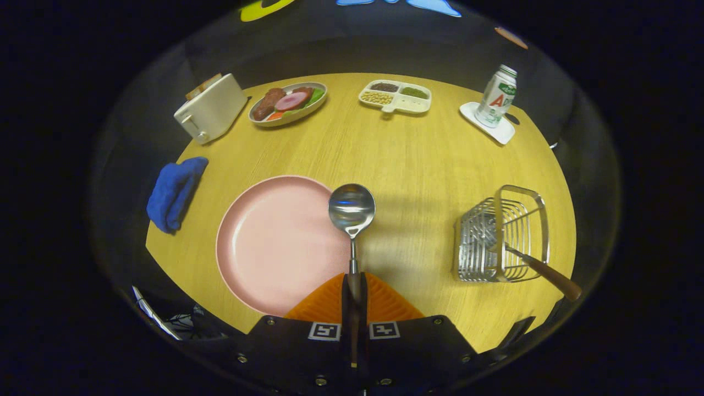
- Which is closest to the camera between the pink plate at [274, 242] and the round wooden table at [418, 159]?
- the pink plate
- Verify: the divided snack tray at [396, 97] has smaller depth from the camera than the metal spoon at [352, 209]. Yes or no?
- no
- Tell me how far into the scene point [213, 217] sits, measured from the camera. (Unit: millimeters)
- approx. 225 millimeters
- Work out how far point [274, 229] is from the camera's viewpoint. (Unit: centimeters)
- approx. 21.1 centimeters
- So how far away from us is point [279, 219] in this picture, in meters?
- approx. 0.217 meters
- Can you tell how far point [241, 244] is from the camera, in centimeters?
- approx. 20.0 centimeters
